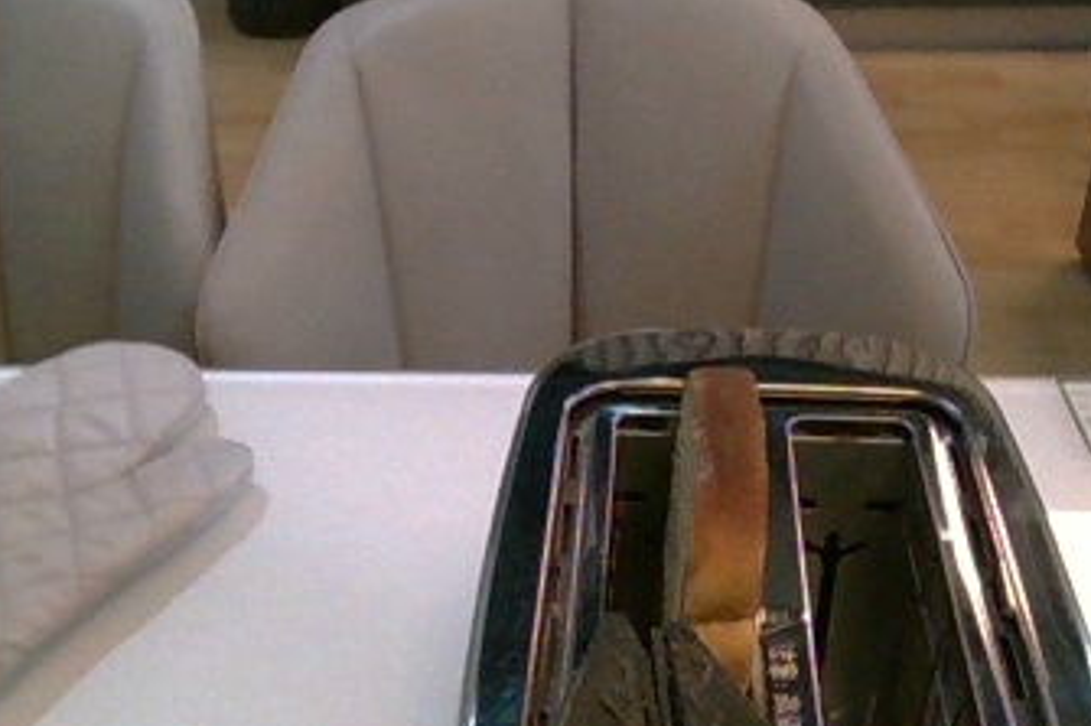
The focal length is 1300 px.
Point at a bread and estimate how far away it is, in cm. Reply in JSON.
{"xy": [721, 502], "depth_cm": 31.7}
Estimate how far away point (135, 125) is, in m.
0.91
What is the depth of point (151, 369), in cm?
72.9
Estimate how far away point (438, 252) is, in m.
0.90
